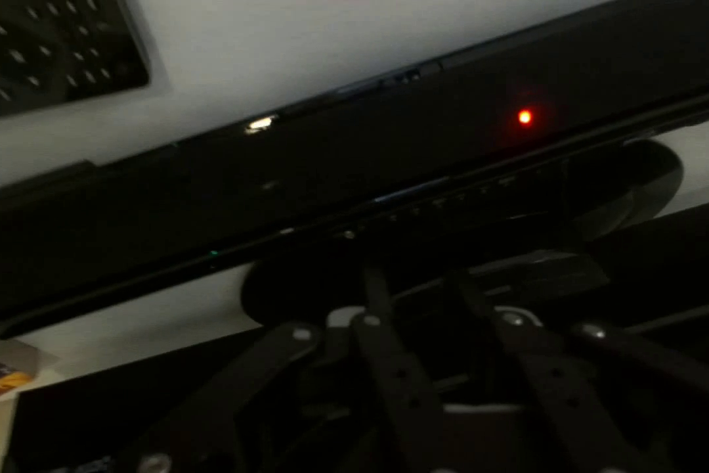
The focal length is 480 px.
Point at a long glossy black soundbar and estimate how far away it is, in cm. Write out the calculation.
Location: (89, 237)
Edge pixels: (305, 102), (343, 225)
Apparent size = √((343 − 305)² + (225 − 102)²) = 129 px
Real size ≈ 7.6 cm
Distance from the camera = focal length × real size ÷ apparent size = 480 × 7.6 ÷ 129 = 28.3 cm
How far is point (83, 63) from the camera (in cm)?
23.3
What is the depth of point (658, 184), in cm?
41.9
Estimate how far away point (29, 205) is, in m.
0.284
